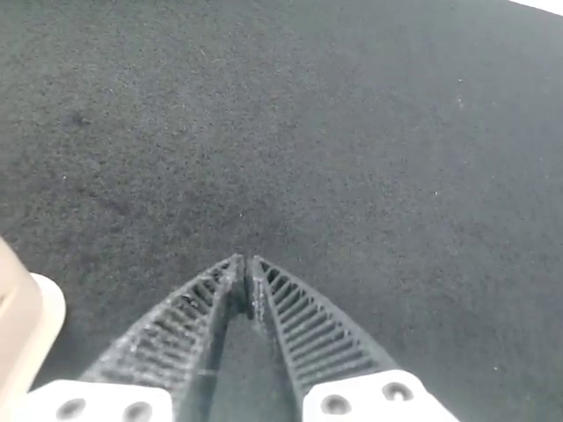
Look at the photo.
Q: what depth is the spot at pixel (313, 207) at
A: Roughly 199 millimetres from the viewpoint.
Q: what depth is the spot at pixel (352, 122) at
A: Roughly 230 millimetres from the viewpoint.
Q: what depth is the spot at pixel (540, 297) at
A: Roughly 192 millimetres from the viewpoint.
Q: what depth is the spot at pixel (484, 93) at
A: Roughly 263 millimetres from the viewpoint.
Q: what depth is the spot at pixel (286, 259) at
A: Roughly 186 millimetres from the viewpoint.
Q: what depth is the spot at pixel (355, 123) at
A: Roughly 230 millimetres from the viewpoint.
